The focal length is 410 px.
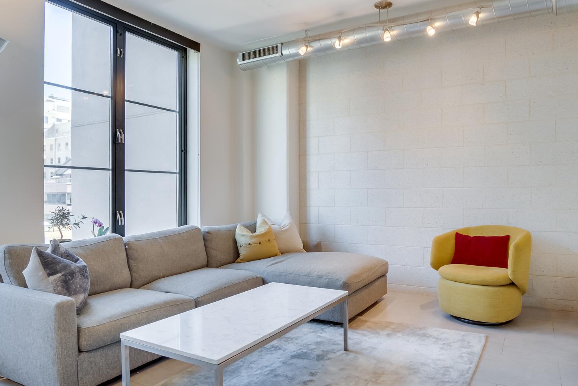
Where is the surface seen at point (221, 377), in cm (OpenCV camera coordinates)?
(-29, 82, 184)

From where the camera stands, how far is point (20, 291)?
258 cm

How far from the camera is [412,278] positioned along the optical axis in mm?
4458

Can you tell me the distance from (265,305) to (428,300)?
223 cm

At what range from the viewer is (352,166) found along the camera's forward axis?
16.0 ft

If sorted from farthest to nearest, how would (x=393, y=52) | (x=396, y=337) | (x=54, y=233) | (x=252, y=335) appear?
(x=393, y=52)
(x=54, y=233)
(x=396, y=337)
(x=252, y=335)

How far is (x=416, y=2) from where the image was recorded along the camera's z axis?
3.84 m

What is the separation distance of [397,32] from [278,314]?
2.97m

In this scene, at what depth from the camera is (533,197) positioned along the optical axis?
3739 millimetres

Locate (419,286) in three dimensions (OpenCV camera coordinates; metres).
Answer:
(1.48, 1.05, 4.41)

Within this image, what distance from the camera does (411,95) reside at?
447 cm

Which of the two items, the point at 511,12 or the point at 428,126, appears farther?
the point at 428,126

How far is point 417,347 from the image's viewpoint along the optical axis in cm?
289

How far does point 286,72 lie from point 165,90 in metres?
1.43

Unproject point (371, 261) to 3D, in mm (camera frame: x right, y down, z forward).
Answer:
(833, 684, 3987)

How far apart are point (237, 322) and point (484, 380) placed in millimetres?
1539

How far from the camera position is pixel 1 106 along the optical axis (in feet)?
10.2

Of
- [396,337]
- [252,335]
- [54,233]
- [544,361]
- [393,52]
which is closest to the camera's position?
[252,335]

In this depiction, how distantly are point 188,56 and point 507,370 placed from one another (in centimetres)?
455

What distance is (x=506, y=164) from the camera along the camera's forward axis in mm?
3883

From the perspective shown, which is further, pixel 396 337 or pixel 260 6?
pixel 260 6

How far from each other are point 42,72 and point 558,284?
15.8 ft

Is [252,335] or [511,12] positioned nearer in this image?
[252,335]
